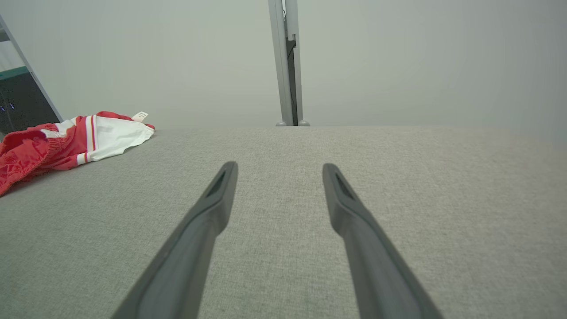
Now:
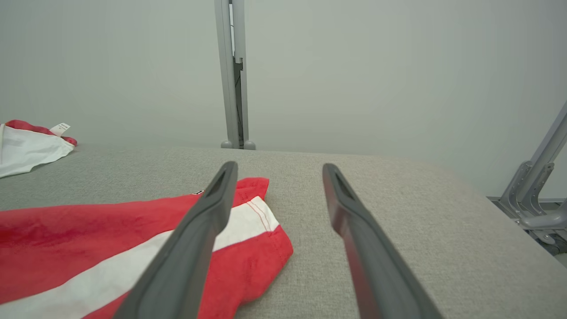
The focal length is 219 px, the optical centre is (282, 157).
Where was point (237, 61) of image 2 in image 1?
[290, 38]
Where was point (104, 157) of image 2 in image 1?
[181, 138]
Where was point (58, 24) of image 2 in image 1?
[125, 22]
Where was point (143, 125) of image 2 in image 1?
[204, 111]
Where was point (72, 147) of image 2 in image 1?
[153, 131]
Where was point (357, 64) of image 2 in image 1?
[423, 26]
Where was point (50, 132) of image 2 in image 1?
[132, 119]
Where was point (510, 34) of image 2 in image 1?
out of view
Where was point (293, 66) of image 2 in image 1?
[350, 36]
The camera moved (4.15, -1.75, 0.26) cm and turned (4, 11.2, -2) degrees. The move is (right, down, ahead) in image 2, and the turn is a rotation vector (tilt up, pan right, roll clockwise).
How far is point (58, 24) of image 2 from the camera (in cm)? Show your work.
Match in image 1: (125, 22)
Lens distortion: too large to triangulate
Depth by eye ≈ 58.4 cm
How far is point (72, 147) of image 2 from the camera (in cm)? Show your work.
Match in image 1: (153, 131)
Lens distortion: too large to triangulate
Depth by eye ≈ 40.8 cm
